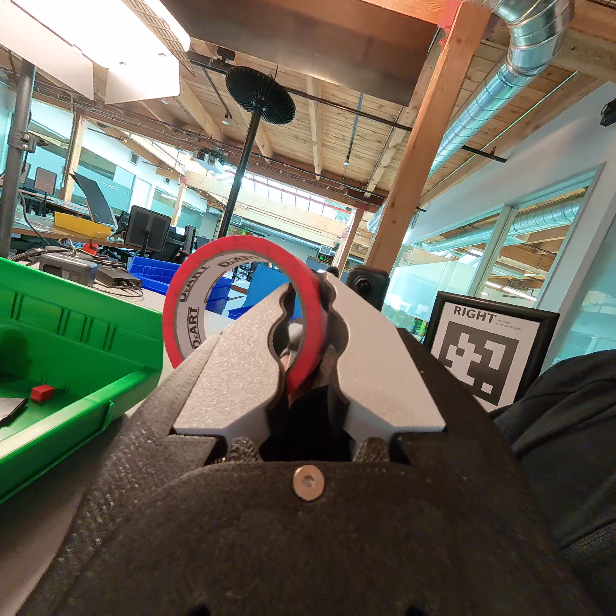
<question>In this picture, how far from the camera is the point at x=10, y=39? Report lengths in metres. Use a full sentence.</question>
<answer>Judging by eye, the point at x=10, y=39 is 0.454m from the camera.</answer>
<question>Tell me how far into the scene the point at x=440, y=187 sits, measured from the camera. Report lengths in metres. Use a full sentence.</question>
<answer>The depth of the point at x=440, y=187 is 4.344m.</answer>
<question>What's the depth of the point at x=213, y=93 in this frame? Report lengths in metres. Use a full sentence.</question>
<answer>The z-distance from the camera to the point at x=213, y=93 is 4.341m.</answer>
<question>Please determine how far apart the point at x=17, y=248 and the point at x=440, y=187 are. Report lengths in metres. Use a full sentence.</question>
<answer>The point at x=17, y=248 and the point at x=440, y=187 sit about 5.155m from each other.</answer>
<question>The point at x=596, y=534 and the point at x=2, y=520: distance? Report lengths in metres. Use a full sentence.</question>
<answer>The vector from the point at x=596, y=534 to the point at x=2, y=520 has a length of 0.377m.</answer>
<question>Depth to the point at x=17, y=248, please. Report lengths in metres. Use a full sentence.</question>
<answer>The picture puts the point at x=17, y=248 at a depth of 1.622m.</answer>
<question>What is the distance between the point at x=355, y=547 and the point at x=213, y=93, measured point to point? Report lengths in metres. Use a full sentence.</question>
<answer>The distance of the point at x=355, y=547 from the point at x=213, y=93 is about 5.860m.</answer>
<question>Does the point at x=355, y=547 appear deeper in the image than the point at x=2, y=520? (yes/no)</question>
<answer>no</answer>
